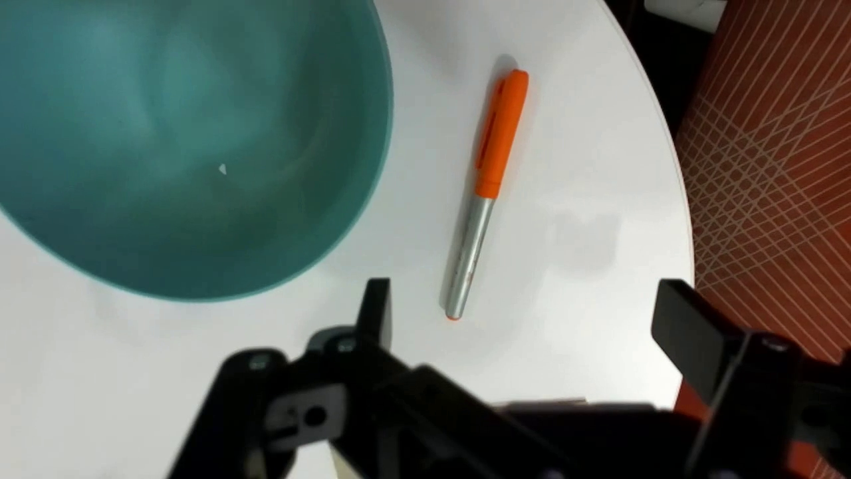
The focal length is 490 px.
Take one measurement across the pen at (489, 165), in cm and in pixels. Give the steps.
True size ≈ 14.2 cm
Edges: (449, 318), (515, 69)
Size in pixels = √((515 − 449)² + (318 − 69)²) = 258 px
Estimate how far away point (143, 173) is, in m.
0.239
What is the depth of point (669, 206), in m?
0.268
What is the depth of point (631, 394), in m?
0.316
